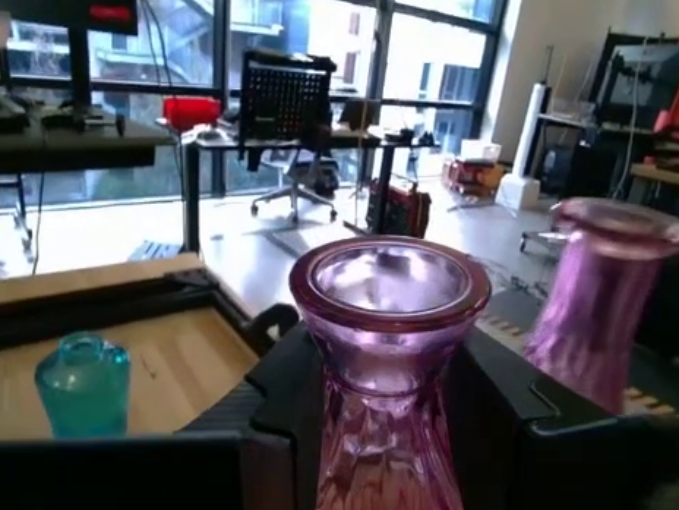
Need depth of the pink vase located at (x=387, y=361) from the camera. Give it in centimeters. 8.1 cm.
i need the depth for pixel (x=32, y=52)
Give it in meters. 2.789 m.
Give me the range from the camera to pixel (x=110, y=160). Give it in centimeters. 90.4 cm.
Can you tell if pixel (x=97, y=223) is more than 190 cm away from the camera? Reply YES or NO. YES.
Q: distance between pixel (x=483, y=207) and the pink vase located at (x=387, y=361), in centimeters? 464.1 cm.
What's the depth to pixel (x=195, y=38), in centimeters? 335.1 cm.
